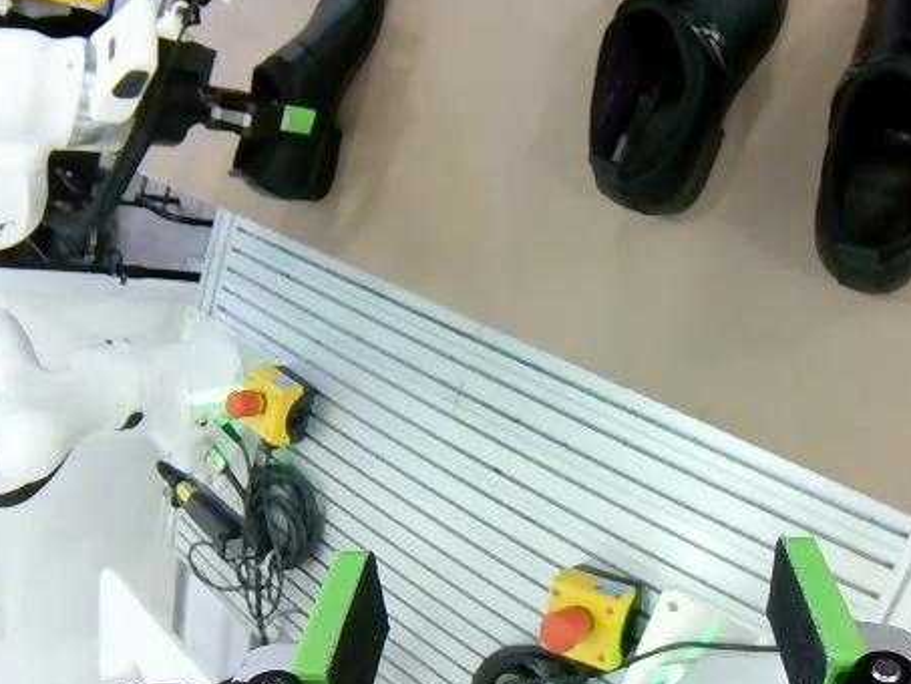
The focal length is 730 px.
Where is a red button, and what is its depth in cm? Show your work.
Location: (568, 628)
Endpoints: (541, 637), (591, 622)
Apparent size = √((591 − 541)² + (637 − 622)²) = 52 px
True size ≈ 4.7 cm
Distance = focal length × true size ÷ apparent size = 730 × 4.7 ÷ 52 = 66.0 cm
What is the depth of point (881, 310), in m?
0.452
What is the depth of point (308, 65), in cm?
61.3
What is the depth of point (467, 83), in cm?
60.9
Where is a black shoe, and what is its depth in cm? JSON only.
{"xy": [688, 37], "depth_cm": 41.7}
